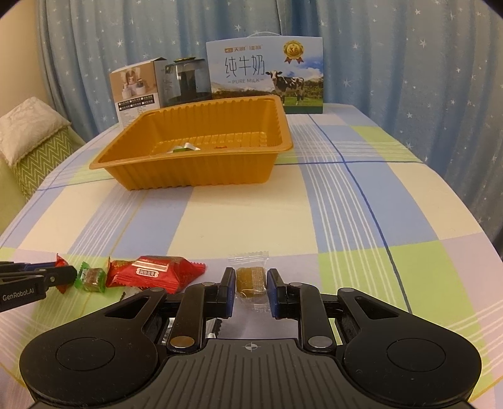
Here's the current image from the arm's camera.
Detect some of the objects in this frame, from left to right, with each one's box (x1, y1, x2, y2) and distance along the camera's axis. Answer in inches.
red snack packet: [54, 254, 72, 294], 7.4 in
green wrapped candy: [75, 262, 107, 293], 7.2 in
orange plastic basket: [89, 95, 293, 190], 16.0 in
small cardboard box: [110, 58, 167, 128], 19.5 in
red snack packet: [110, 256, 206, 294], 6.1 in
black transparent container: [164, 57, 212, 106], 19.3 in
small cardboard box: [206, 36, 323, 114], 18.6 in

